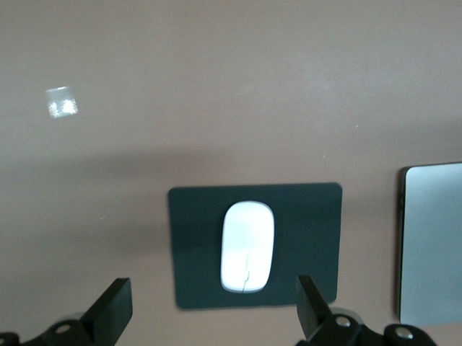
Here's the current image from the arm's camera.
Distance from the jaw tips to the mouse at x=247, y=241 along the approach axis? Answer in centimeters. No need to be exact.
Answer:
About 16 cm.
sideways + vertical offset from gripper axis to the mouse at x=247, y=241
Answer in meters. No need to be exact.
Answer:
Move 0.03 m right and 0.03 m down.
